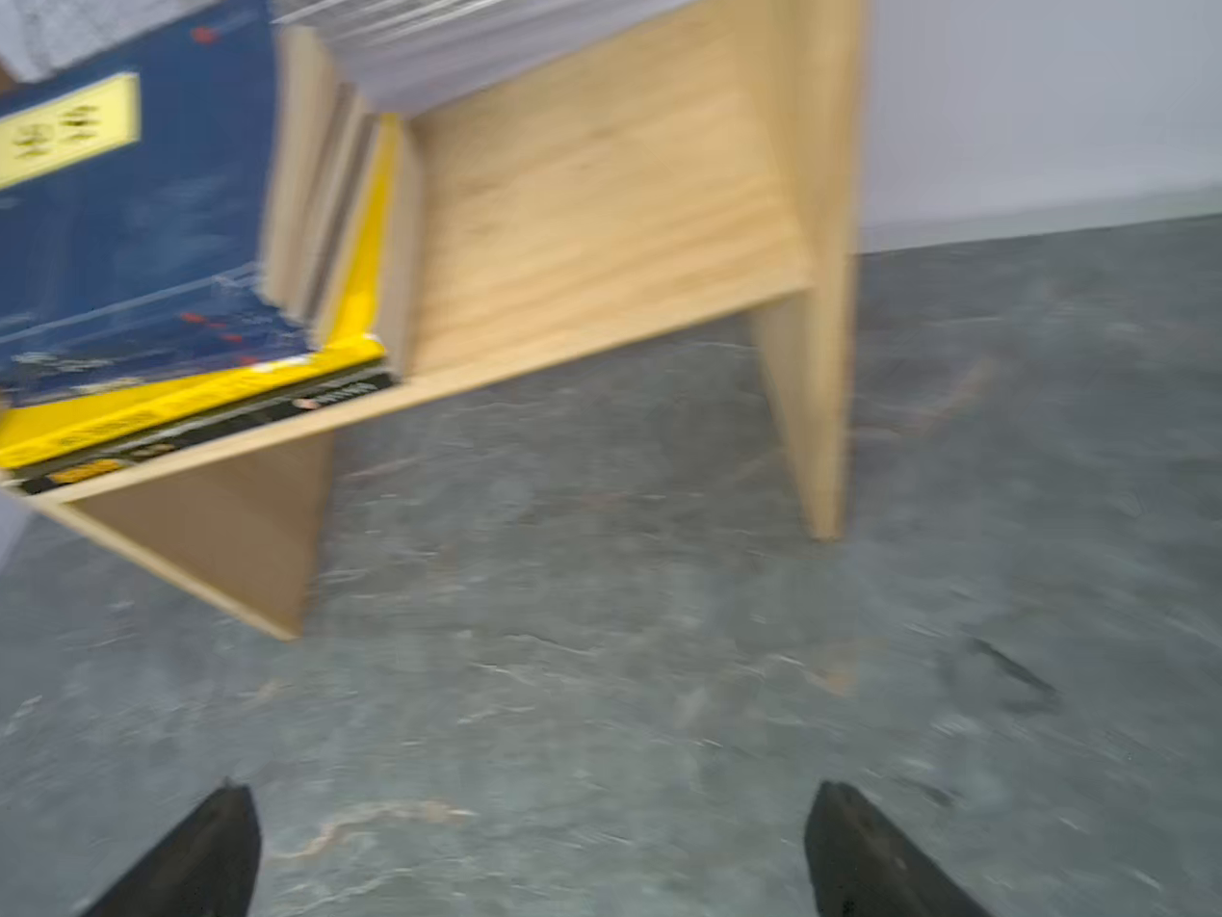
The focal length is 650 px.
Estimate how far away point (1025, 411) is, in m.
0.391
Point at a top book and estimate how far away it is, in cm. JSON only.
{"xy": [143, 171], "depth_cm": 27.8}
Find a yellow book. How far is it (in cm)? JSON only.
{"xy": [34, 432], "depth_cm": 30.4}
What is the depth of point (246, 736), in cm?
46.3
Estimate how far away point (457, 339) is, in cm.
27.4
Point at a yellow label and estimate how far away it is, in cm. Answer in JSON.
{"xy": [86, 123], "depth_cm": 29.7}
